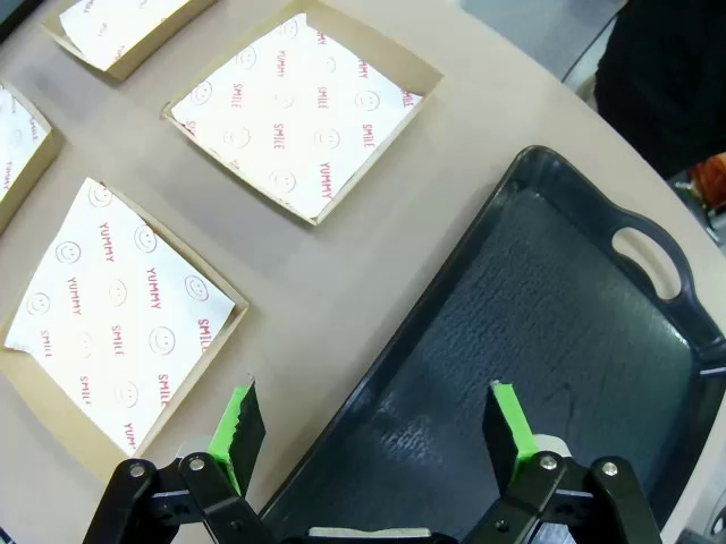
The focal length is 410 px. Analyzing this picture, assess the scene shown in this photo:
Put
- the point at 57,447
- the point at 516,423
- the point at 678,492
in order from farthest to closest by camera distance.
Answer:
the point at 678,492, the point at 57,447, the point at 516,423

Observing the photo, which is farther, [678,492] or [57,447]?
[678,492]

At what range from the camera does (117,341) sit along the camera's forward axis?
226 mm

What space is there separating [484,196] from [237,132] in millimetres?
176

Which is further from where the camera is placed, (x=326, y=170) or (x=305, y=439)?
(x=326, y=170)

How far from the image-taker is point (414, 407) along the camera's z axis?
243mm

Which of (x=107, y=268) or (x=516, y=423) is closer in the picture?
(x=516, y=423)

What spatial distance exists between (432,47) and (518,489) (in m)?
0.319

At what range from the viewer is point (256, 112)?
26.3 centimetres

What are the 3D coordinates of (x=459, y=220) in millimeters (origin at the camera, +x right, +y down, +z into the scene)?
(61, -41, 268)

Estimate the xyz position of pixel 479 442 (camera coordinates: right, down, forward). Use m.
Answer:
(0.071, 0.103, 0.244)

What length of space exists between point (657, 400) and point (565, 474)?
272 millimetres

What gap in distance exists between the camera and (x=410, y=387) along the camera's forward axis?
24.4 cm

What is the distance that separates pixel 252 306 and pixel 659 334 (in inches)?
12.44

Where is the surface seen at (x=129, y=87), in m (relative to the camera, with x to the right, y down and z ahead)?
(-0.183, -0.149, 0.254)

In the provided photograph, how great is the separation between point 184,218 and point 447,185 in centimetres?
17.6

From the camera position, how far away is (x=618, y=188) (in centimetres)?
29.6

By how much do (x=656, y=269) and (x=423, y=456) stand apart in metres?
0.246

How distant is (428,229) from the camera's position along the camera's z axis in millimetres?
263

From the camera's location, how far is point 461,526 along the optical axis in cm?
23.3

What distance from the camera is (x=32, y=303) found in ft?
0.666

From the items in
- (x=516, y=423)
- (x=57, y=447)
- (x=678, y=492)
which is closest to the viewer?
(x=516, y=423)

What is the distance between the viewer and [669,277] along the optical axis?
0.290m
